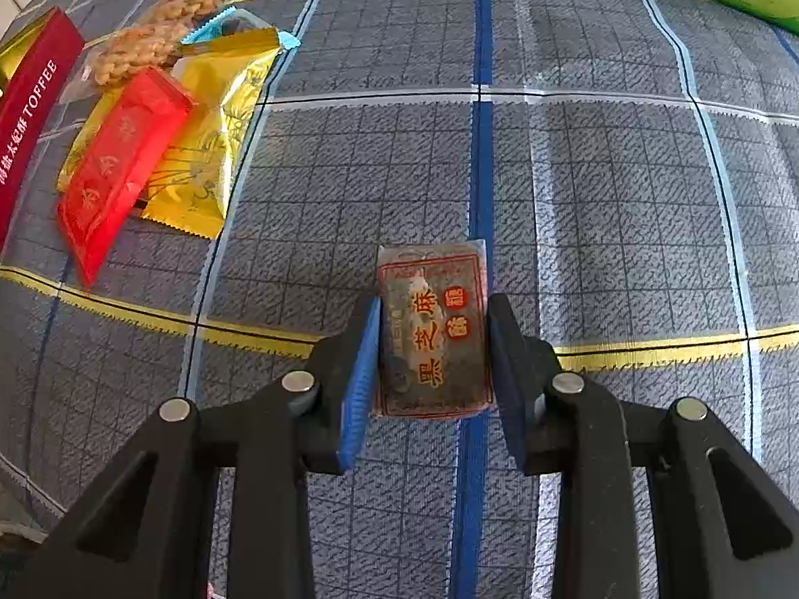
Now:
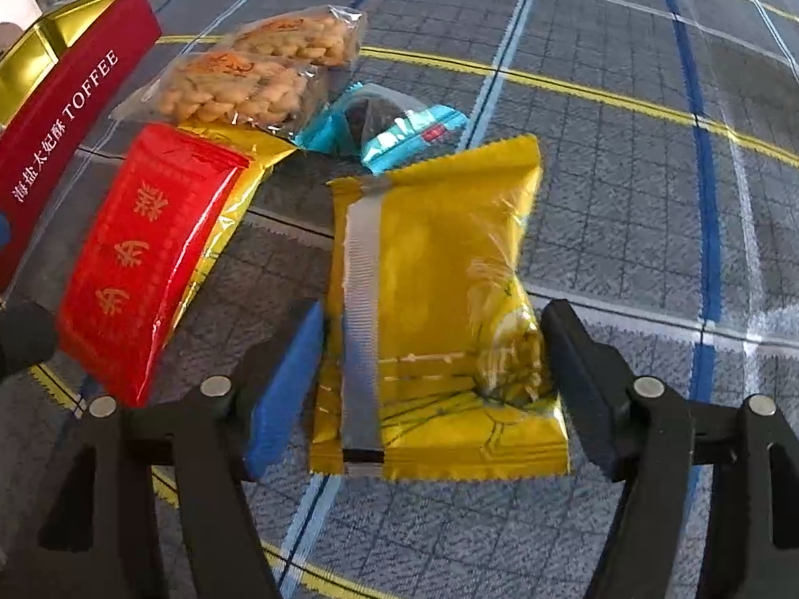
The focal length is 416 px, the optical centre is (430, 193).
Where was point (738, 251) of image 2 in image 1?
[511, 39]
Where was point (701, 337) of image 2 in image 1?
[479, 98]
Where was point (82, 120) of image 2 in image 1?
[38, 115]
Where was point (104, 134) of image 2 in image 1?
[58, 116]
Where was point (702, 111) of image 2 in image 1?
out of view
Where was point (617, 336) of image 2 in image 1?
[404, 108]
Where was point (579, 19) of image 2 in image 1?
out of view
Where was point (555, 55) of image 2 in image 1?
out of view
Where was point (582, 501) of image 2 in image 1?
[391, 219]
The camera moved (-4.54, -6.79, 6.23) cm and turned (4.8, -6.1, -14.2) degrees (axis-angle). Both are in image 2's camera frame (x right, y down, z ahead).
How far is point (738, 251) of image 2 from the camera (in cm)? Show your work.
Match in image 1: (511, 39)
Lens distortion: too large to triangulate
Depth: about 13.1 cm
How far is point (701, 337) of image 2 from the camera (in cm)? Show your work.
Match in image 1: (479, 98)
Lens distortion: too large to triangulate
Depth: about 11.4 cm
